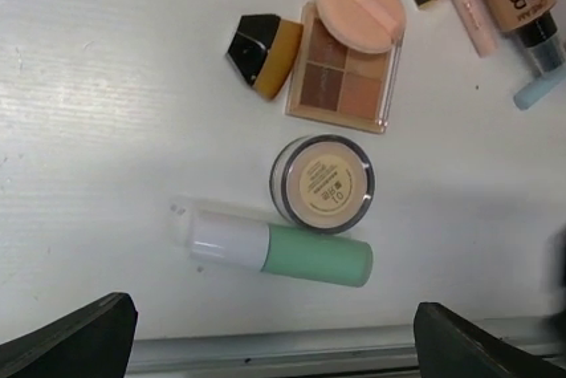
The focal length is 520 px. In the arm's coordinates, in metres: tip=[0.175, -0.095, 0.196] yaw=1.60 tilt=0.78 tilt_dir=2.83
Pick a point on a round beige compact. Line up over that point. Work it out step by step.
Round beige compact: at (324, 177)
Going straight down, the gripper lands at: (194, 231)
Gap right in the picture ≈ 0.078 m
Gap up in the picture ≈ 0.033 m
Picture right, in the arm's axes = (cos(yaw), sin(yaw)) = (cos(1.60), sin(1.60)) = (-0.029, 1.000)
Picture up, in the arm's axes = (-sin(yaw), cos(yaw)) = (-1.000, -0.029)
Move = gap right × picture right + gap up × picture up = 0.078 × (-0.029, 1.000) + 0.033 × (-1.000, -0.029) = (-0.035, 0.077) m
New position = tip + move = (0.175, -0.095) + (-0.035, 0.077) = (0.140, -0.018) m
Distance to move = √((-0.035)² + 0.077²) = 0.085 m
Already lined up (within 0.02 m)? 0.085 ≥ 0.02, so no
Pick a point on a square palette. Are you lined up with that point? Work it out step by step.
Square palette: at (341, 85)
Going straight down, the gripper lands at: (194, 231)
Gap right in the picture ≈ 0.096 m
Gap up in the picture ≈ 0.090 m
Picture right, in the arm's axes = (cos(yaw), sin(yaw)) = (cos(1.60), sin(1.60)) = (-0.029, 1.000)
Picture up, in the arm's axes = (-sin(yaw), cos(yaw)) = (-1.000, -0.029)
Move = gap right × picture right + gap up × picture up = 0.096 × (-0.029, 1.000) + 0.090 × (-1.000, -0.029) = (-0.093, 0.093) m
New position = tip + move = (0.175, -0.095) + (-0.093, 0.093) = (0.082, -0.002) m
Distance to move = √((-0.093)² + 0.093²) = 0.132 m
Lined up (within 0.02 m)? 0.132 ≥ 0.02, so no
